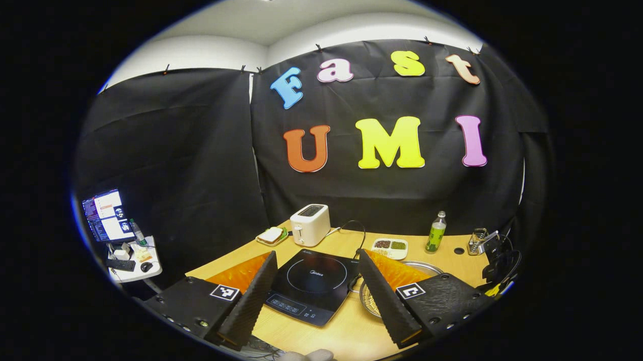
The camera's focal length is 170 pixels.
1. How long would a straight line from the toaster at <310, 225> to the tray at <390, 246> be?
It's about 35.1 centimeters.
2. Could you check which is nearer to the camera, the tray at <390, 246> or the cooktop at <312, 285>?
The cooktop is nearer the lens.
3. Is the toaster at <310, 225> more remote from the camera than the point at <254, 110>? (Y/N)
N
4. What's nearer the camera in this picture, the point at <274, 104> or the point at <218, 219>?
Closer: the point at <218, 219>
5. How much distance lies between the point at <255, 164> and the cooktop at <312, 285>, point to point?
It comes to 90.6 centimeters.
6. distance from camera to the point at <342, 113>?
Estimated at 77.7 centimeters.
